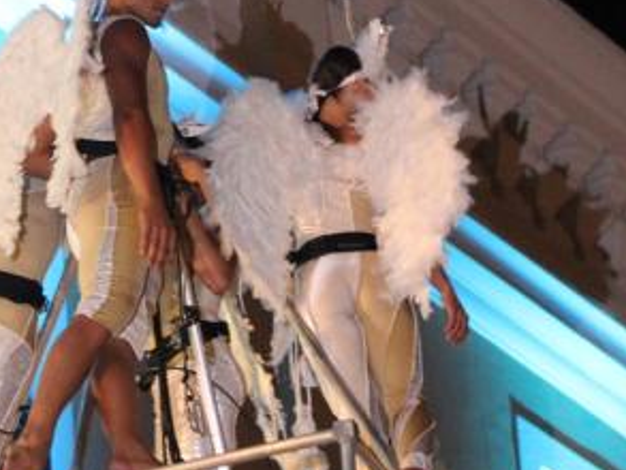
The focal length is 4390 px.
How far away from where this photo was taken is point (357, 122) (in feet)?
44.1

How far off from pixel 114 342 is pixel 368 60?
132 centimetres

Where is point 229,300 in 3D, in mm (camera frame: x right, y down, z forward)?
(-242, 190, 12791)

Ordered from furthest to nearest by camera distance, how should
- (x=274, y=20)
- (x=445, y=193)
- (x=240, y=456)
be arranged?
(x=274, y=20) → (x=445, y=193) → (x=240, y=456)

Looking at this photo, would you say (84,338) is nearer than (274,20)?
Yes

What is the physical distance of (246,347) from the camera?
12816 mm

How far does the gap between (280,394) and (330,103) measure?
205 cm

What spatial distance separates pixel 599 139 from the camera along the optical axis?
17696 mm

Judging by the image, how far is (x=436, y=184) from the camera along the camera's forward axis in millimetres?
13202

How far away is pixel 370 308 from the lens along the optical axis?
1340 centimetres

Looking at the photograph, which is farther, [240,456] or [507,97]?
[507,97]

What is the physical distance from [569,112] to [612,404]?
1.19 meters

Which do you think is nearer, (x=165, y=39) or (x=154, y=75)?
(x=154, y=75)

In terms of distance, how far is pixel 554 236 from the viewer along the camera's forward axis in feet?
56.6

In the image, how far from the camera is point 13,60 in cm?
1250

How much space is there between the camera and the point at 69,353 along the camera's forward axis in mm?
12293

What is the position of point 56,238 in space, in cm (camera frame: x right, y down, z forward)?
(-74, 1, 1273)

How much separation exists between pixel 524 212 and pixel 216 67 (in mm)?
2086

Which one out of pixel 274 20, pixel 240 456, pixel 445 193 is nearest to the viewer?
pixel 240 456

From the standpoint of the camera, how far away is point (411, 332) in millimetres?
13440

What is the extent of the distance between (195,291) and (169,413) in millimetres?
407

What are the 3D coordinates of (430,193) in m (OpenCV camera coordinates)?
(0.35, -0.13, 13.22)

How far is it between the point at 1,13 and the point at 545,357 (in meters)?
3.13
